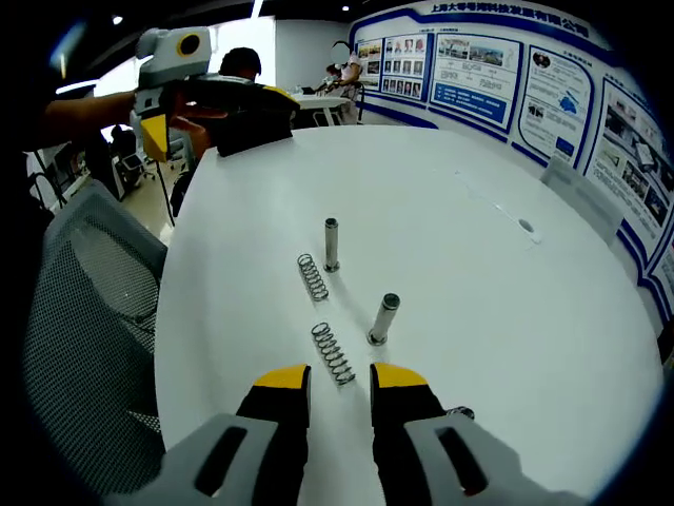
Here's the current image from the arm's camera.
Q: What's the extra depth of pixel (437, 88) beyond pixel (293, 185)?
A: 60.5 inches
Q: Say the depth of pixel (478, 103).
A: 60.4 inches
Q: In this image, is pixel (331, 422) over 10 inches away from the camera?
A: Nope
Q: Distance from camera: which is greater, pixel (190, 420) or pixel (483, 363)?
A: Pixel (483, 363)
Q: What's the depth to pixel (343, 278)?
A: 8.8 inches
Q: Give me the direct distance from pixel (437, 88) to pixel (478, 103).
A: 25.6 inches
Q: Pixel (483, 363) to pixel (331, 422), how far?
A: 5.6 inches
